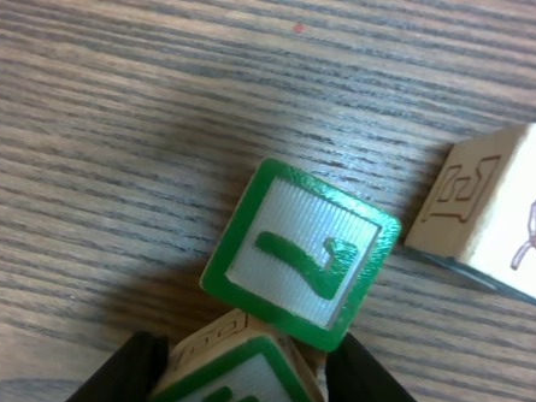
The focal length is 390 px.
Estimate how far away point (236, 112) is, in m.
0.105
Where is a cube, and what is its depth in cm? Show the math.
Position in the image: (308, 240)
Edge pixels: (231, 219), (368, 289)
Size in the image = √((368 − 231)² + (289 − 219)²) = 154 px
Real size ≈ 2.9 cm
Distance from the camera = focal length × real size ÷ size in the image = 390 × 2.9 ÷ 154 = 7.3 cm
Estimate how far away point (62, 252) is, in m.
0.109
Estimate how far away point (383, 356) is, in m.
0.107
